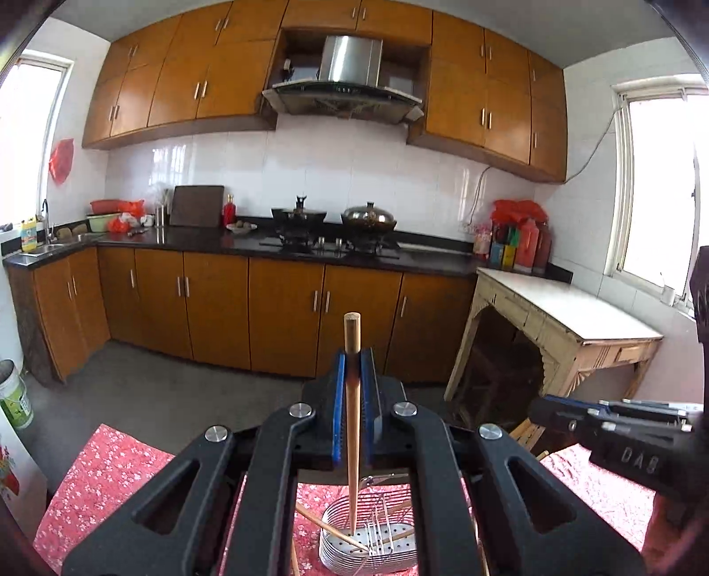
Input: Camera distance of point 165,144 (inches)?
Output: 57.9 inches
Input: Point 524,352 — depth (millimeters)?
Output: 1152 millimeters
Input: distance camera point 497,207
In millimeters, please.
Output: 1694 millimeters
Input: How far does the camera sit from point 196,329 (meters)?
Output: 1.327 meters
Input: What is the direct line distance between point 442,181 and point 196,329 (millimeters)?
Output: 1799 millimeters
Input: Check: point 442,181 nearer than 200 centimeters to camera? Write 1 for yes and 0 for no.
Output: 1
